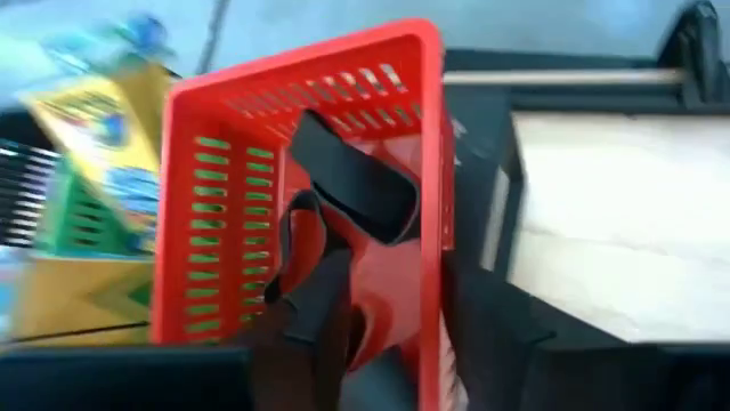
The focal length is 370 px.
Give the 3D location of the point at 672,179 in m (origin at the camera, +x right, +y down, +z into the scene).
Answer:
(0.216, -0.016, 0.257)

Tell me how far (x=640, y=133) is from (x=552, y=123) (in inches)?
2.33

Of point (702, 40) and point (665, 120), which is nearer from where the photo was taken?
point (702, 40)

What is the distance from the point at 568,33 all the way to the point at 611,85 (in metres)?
0.06

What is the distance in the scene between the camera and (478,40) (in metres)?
0.33

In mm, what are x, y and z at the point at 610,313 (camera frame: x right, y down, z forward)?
(173, 77, 256)

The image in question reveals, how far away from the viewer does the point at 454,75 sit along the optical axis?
324mm

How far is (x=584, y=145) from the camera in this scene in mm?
282

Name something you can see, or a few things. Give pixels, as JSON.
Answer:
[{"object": "red basket", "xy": [195, 206]}]

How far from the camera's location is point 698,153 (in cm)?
25.4

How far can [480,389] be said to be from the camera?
0.08 meters

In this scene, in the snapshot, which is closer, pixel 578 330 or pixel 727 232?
pixel 578 330

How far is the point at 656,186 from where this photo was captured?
0.852 feet

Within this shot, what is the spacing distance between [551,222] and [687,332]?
106 millimetres

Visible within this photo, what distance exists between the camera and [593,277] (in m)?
0.26

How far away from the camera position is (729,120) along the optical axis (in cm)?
25.1

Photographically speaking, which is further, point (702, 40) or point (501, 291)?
point (702, 40)

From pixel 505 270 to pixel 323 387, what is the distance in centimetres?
25.0
